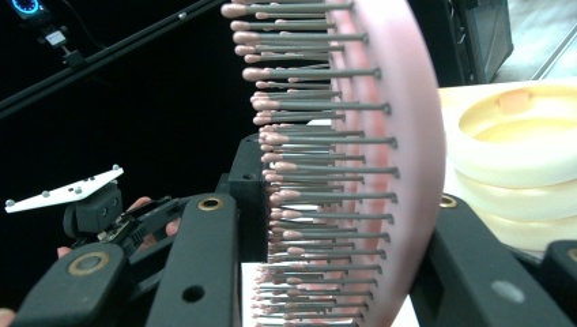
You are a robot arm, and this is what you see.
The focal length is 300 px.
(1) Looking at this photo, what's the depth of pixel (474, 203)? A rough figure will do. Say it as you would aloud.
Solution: twenty-four centimetres
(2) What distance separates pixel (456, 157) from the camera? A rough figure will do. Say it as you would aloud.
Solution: twenty-two centimetres
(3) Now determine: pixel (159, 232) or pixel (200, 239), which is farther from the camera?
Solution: pixel (159, 232)
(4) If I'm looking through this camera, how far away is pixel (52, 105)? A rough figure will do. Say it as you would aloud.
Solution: ninety centimetres
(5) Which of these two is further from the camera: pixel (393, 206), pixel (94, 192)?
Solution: pixel (94, 192)
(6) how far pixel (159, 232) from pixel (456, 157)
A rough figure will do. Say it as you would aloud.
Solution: twenty-nine centimetres
